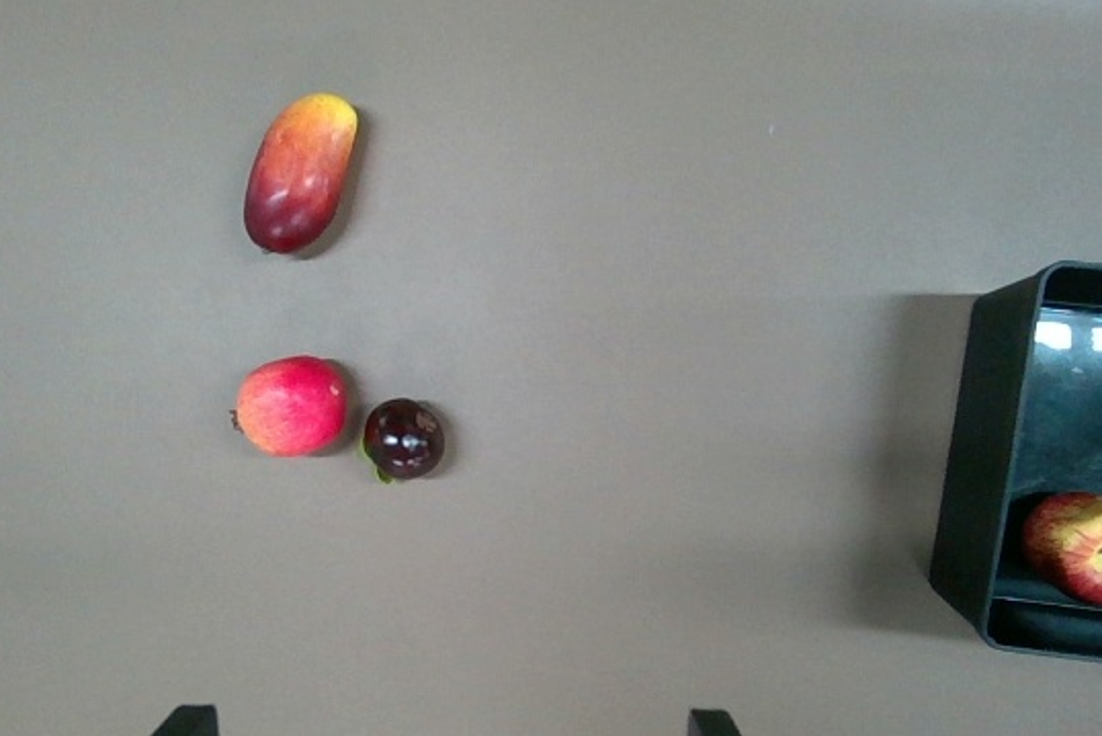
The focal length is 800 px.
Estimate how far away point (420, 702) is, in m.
0.651
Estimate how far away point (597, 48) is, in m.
0.583
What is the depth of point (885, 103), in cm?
56.5
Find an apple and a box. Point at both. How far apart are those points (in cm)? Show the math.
Apple: pixel (1092, 548), depth ~ 51.9 cm
Box: pixel (992, 460), depth ~ 51.1 cm
Difference in the image plane ~ 9.2 cm
Depth difference = 51.9 - 51.1 = 0.8 cm
Total distance = sqrt(difference in the image plane**2 + depth difference**2) = sqrt(9.2**2 + 0.8**2) = 9.2 cm
